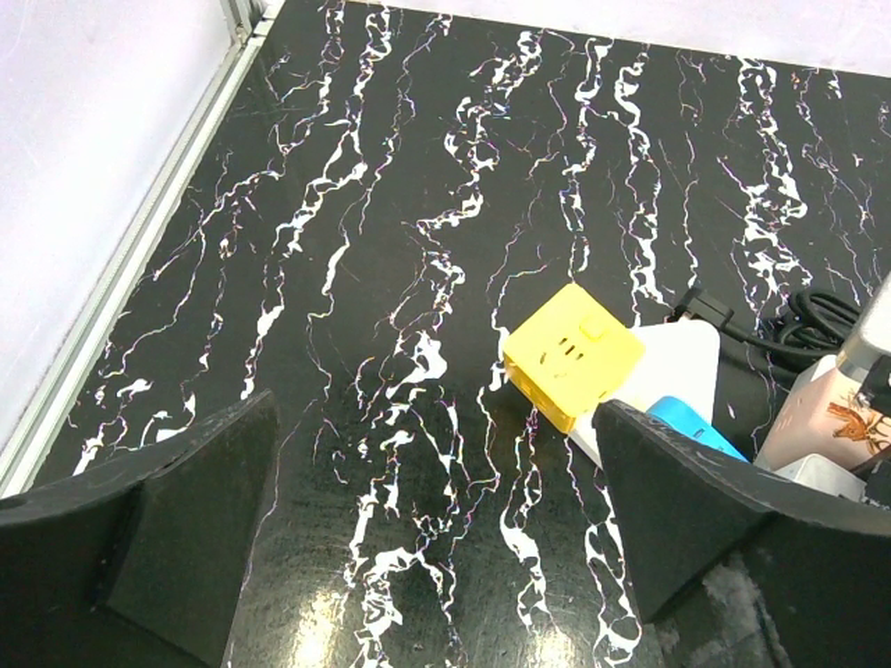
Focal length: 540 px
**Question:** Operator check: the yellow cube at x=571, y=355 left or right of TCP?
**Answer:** right

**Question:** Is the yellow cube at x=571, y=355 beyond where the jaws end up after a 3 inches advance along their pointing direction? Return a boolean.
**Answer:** True

